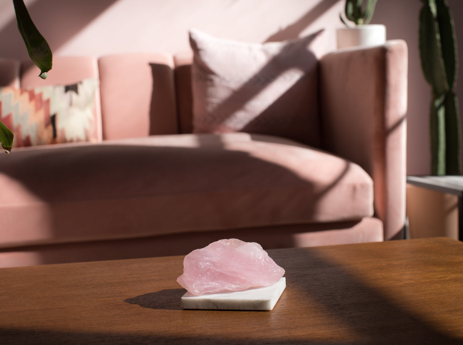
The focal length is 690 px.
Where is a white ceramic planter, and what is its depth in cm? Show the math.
Location: (361, 35)
Opposite edges: (336, 39), (385, 33)
Apparent size = √((385 − 336)² + (39 − 33)²) = 49 px
True size ≈ 16.0 cm
Depth = focal length × true size ÷ apparent size = 690 × 16.0 ÷ 49 = 225.3 cm
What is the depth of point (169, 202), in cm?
152.9
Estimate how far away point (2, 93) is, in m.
2.008
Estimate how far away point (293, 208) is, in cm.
155.1
